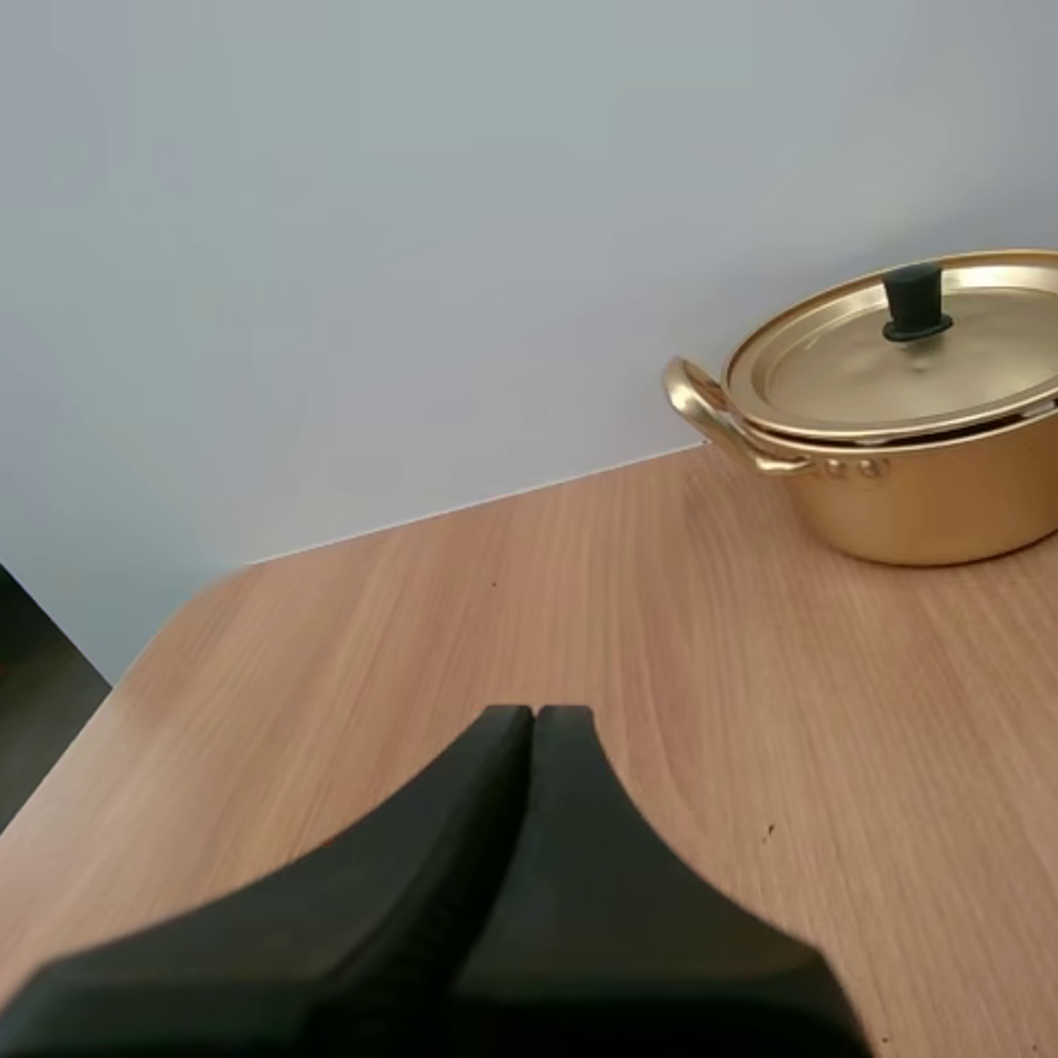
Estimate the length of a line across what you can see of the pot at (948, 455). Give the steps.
Real size ≈ 12.1 cm
Edges: (919, 262), (988, 558)
Size in pixels = √((988 - 919)² + (558 - 262)²) = 304 px
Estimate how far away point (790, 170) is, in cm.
42.4
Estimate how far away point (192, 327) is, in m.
0.470
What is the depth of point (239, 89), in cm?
40.5
